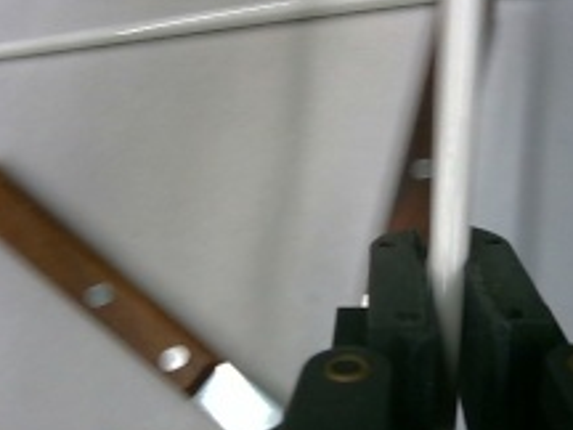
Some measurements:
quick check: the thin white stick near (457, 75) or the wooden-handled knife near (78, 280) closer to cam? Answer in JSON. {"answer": "thin white stick"}
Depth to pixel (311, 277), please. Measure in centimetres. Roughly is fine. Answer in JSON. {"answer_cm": 17}
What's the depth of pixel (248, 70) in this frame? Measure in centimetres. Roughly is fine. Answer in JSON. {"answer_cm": 19}
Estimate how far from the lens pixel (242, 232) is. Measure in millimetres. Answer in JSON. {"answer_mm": 174}
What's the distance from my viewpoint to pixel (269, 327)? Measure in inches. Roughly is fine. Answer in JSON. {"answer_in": 6}
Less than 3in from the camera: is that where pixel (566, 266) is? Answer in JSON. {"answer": false}
